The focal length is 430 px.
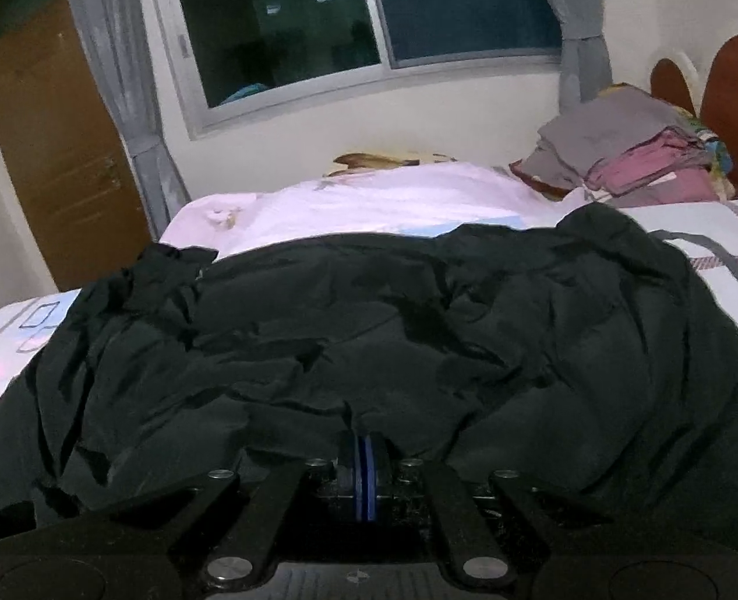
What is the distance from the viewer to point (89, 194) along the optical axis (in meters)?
1.721

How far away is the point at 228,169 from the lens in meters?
1.747

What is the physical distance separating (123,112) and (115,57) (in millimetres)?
250

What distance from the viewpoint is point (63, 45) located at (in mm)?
1365

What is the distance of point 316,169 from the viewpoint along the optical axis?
68.06 inches

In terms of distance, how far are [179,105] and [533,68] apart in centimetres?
146.1

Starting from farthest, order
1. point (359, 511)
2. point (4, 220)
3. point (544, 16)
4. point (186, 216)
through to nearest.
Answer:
point (4, 220), point (544, 16), point (186, 216), point (359, 511)

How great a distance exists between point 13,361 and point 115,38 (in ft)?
4.989

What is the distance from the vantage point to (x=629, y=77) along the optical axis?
1.370 metres

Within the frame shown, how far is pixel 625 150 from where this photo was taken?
1010 millimetres

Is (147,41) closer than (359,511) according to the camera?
No

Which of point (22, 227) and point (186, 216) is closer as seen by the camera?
point (186, 216)

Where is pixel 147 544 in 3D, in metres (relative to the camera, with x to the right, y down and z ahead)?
(-0.035, 0.037, 0.054)

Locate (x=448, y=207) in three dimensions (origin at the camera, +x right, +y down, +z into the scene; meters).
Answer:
(0.117, -0.138, 0.627)

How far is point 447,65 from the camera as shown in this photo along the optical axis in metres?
1.519

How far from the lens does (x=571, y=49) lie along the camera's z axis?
1347 mm

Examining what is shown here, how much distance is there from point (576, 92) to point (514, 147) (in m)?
0.358
